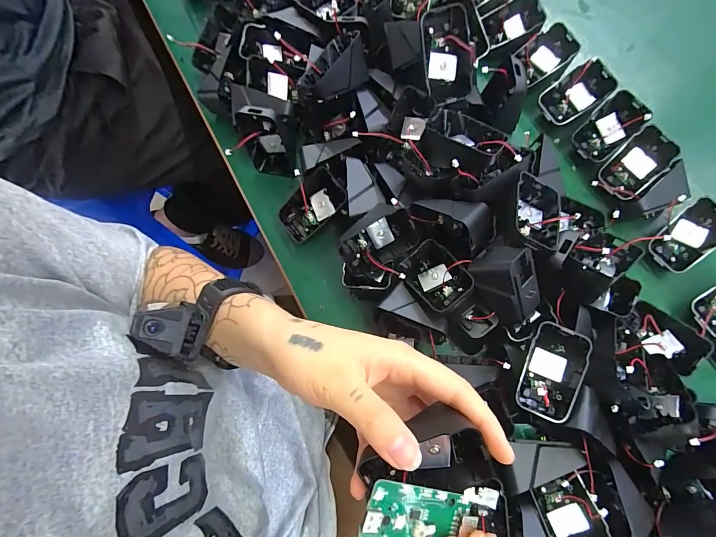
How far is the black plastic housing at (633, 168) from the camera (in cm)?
35.8
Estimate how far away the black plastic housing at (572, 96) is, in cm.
37.1
